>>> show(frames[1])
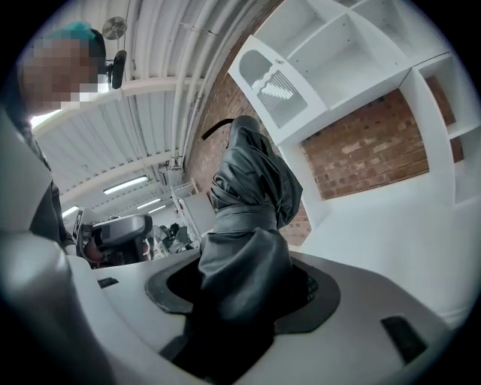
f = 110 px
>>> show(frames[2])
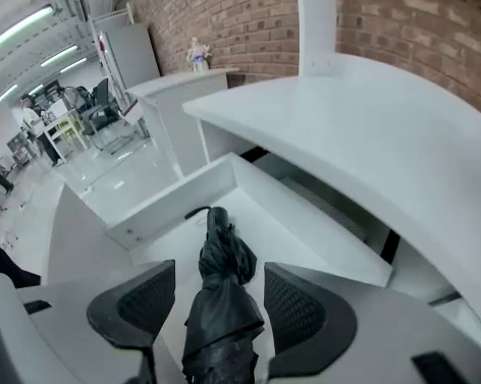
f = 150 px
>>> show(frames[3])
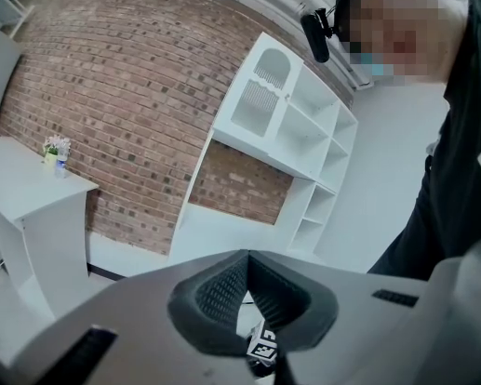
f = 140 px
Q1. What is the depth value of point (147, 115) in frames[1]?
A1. The z-distance from the camera to point (147, 115) in frames[1] is 1.26 m.

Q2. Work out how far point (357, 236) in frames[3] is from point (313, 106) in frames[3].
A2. The Euclidean distance from point (357, 236) in frames[3] to point (313, 106) in frames[3] measures 1.12 m.

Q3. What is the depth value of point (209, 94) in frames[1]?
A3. From the lens, point (209, 94) in frames[1] is about 1.20 m away.

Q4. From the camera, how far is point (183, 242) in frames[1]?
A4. The camera sees point (183, 242) in frames[1] at a depth of 2.07 m.

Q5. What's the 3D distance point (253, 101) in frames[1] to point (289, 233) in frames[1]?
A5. Going straight from point (253, 101) in frames[1] to point (289, 233) in frames[1] covers 1.16 m.

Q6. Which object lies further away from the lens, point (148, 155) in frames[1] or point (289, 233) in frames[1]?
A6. Ranking point (148, 155) in frames[1] and point (289, 233) in frames[1] by depth, the farther comes out as point (148, 155) in frames[1].

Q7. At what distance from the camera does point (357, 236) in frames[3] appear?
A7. Point (357, 236) in frames[3] has a depth from the camera of 0.93 m.

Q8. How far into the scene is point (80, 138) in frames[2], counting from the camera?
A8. The scene depth at point (80, 138) in frames[2] is 1.77 m.

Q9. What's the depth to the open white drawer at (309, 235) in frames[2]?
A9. The photo places the open white drawer at (309, 235) in frames[2] at a depth of 0.25 m.

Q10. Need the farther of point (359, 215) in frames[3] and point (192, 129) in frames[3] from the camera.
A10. Of point (359, 215) in frames[3] and point (192, 129) in frames[3], the one farther from the camera is point (359, 215) in frames[3].

